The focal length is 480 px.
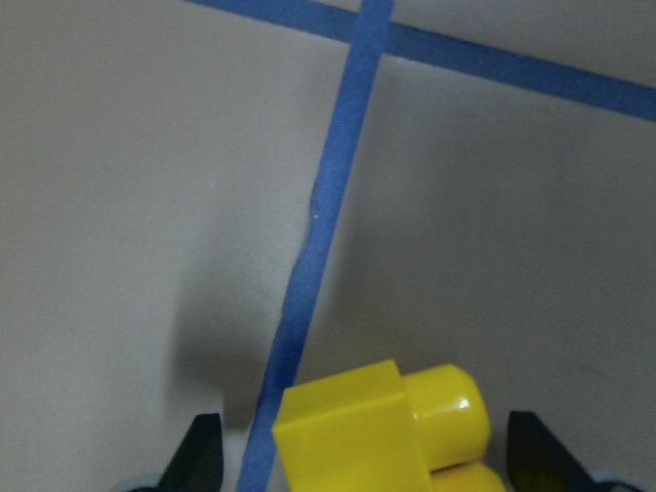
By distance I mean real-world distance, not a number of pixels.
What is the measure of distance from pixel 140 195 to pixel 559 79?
140mm

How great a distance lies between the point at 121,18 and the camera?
0.517 ft

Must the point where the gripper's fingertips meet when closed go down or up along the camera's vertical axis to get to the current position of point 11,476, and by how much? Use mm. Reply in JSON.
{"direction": "down", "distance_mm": 24}

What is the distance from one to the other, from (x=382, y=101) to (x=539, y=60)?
50 millimetres

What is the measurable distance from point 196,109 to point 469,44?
0.09 m

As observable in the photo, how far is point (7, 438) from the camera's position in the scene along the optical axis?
168 millimetres

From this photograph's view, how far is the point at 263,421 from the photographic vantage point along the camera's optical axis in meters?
0.16

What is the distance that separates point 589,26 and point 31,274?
0.20m

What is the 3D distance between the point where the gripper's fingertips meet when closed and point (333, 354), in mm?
25

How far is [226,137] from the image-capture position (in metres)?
0.16

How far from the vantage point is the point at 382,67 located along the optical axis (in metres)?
0.15

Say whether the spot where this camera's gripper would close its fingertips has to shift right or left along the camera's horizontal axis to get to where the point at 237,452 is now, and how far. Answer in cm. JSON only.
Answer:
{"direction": "left", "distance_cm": 4.4}

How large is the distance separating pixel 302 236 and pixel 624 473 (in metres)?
0.13

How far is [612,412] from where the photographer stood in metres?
0.16

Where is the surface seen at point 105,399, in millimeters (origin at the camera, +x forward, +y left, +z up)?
(164, 78, -52)

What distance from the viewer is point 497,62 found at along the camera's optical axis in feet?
0.49

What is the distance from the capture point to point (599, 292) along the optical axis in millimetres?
154

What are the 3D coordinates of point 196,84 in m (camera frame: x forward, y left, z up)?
(0.156, 0.044, 0.054)

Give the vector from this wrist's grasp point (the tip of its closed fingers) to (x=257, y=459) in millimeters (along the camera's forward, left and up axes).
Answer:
(2, 37, -15)

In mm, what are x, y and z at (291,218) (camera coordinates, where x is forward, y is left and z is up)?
(158, 13, 10)

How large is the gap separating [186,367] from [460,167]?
0.372 ft

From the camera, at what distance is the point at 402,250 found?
156mm
